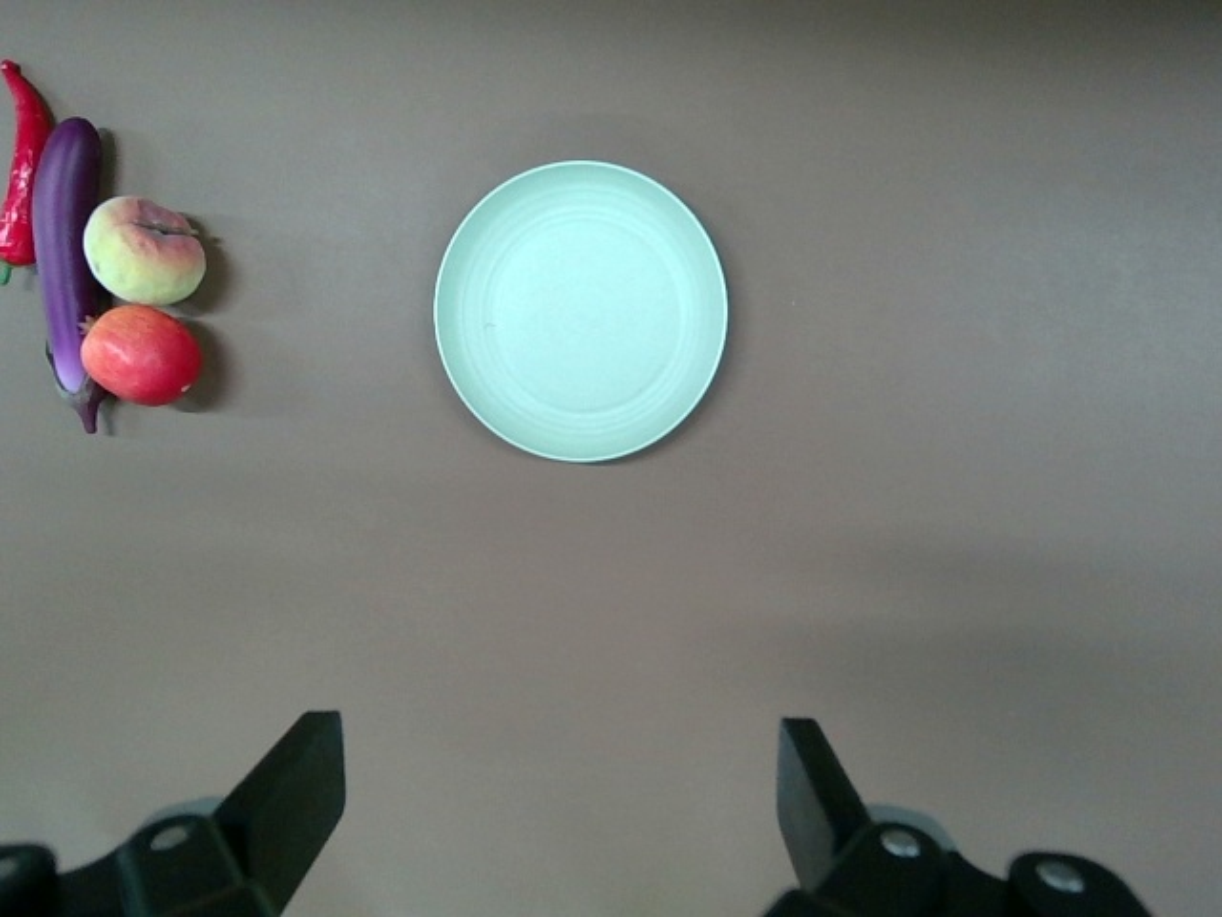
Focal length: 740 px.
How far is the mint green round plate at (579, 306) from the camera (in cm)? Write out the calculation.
Real span ≈ 22.8 cm
Opposite edges: (476, 206), (686, 416)
Span in pixels = √((686 - 476)² + (416 - 206)²) = 297 px
Depth = focal length × real span / span in pixels = 740 × 22.8 / 297 = 56.8 cm
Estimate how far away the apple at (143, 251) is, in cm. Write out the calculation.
Real span ≈ 7.9 cm
Opposite edges: (127, 301), (159, 205)
Span in pixels = √((159 - 127)² + (301 - 205)²) = 101 px
Depth = focal length × real span / span in pixels = 740 × 7.9 / 101 = 57.9 cm
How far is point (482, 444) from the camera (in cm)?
61.4
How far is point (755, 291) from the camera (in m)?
0.576
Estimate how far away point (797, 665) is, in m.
0.617
